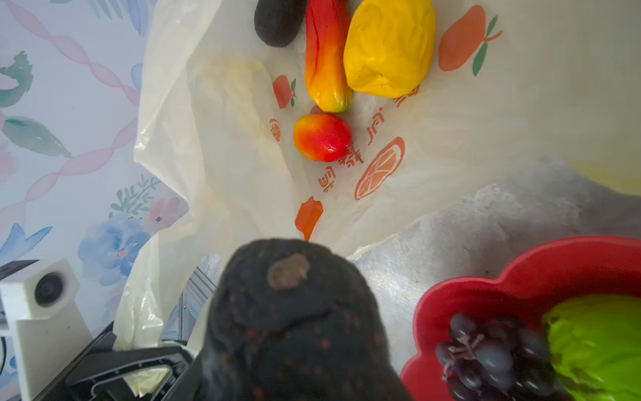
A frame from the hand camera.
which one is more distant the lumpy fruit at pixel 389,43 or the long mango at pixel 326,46 The long mango
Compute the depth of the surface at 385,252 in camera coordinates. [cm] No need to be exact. Around 29 centimetres
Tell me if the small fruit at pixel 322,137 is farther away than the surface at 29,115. Nope
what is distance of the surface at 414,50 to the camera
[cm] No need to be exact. Around 21 centimetres
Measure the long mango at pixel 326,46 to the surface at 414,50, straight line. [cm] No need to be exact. Around 9 centimetres
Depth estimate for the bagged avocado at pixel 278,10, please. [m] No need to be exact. Around 0.29 metres
